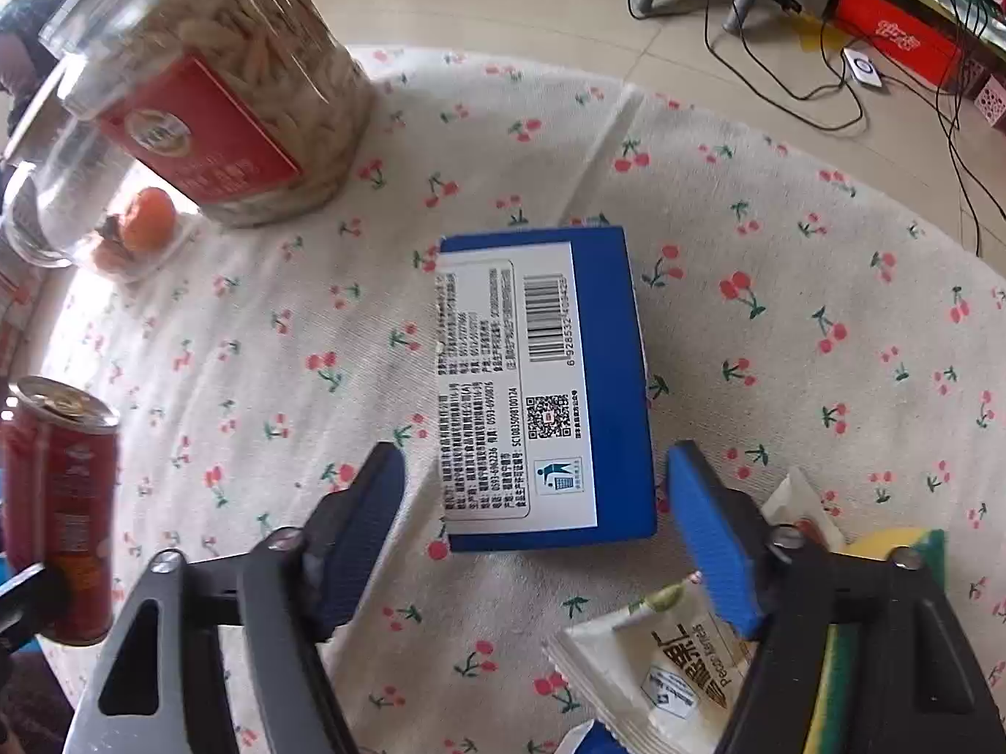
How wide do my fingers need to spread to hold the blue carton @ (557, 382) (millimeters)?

approximately 55 mm

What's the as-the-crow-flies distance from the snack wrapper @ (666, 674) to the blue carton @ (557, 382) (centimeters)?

approximately 9.3 cm

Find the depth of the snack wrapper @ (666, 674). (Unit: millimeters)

approximately 98 mm

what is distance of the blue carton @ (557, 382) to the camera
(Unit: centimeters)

approximately 11.7 cm

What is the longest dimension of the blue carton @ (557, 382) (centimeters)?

approximately 8.8 cm

